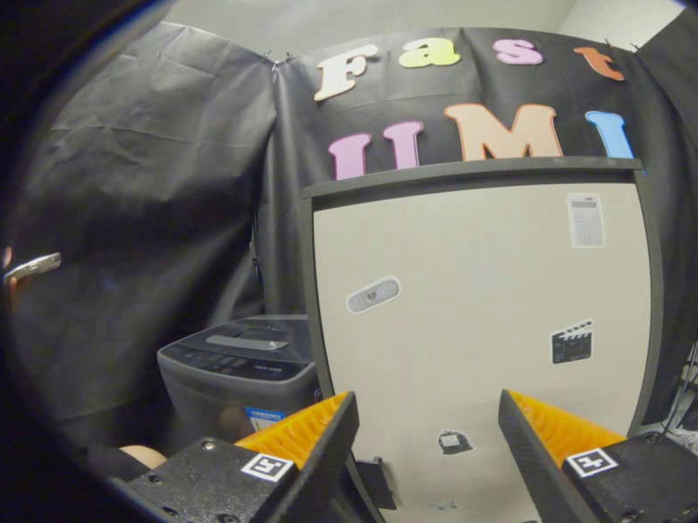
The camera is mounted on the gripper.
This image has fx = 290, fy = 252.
Query: Work out how far the washer at (238, 373) is from the camera's viewpoint. (in inches) No need to be exact. Tell me briefly.
Result: Roughly 15 in from the viewpoint.
Query: Guess how far the pale cabinet at (480, 347) is from the lens. (in inches) No need to be exact. Tell me briefly.
Result: Close to 9 in.
Query: Order pixel (406, 415) and pixel (198, 260) by distance to the camera: which is closest? Tell me briefly.
Result: Going with pixel (406, 415).
Query: Please report the distance between the lens and pixel (575, 288). (in inches) No need to be exact. Tell me briefly.
Result: 7 in from the camera.
Query: does pixel (274, 285) sit closer to the lens than pixel (587, 241) does
Result: No.
Query: Of pixel (264, 216) and pixel (208, 228), is the latter farther from the camera?
Result: No.
